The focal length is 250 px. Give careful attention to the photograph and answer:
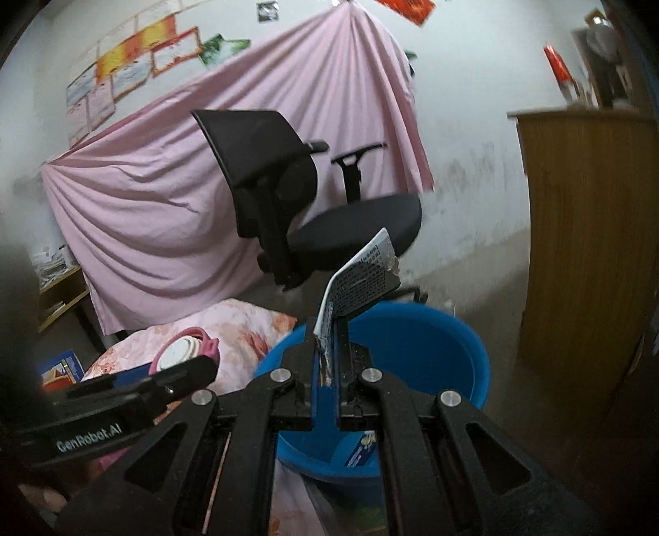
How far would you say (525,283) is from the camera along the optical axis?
3.076ft

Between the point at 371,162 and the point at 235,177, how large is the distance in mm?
657

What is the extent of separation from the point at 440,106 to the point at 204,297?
58.85 inches

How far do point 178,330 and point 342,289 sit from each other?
30.1cm

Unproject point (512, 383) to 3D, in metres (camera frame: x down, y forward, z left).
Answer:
(0.377, 0.561, -0.584)

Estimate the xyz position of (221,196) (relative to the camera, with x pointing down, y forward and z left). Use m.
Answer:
(-0.272, 0.956, 0.426)

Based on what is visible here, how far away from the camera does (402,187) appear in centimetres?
106.1

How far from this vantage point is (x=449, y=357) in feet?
0.92

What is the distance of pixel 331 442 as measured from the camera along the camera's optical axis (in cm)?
36.3

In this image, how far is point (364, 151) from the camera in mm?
863

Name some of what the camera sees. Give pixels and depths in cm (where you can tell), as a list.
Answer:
- wooden cabinet [589,230]
- pink sheet [185,189]: 91.8 cm

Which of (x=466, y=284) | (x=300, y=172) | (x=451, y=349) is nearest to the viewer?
(x=451, y=349)

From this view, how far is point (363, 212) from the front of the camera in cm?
69.5

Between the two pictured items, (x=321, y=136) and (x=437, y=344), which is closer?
(x=437, y=344)

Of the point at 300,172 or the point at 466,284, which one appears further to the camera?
the point at 466,284

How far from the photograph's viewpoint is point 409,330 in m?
0.34

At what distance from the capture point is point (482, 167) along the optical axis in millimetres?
1171

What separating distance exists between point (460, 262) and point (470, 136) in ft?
2.37
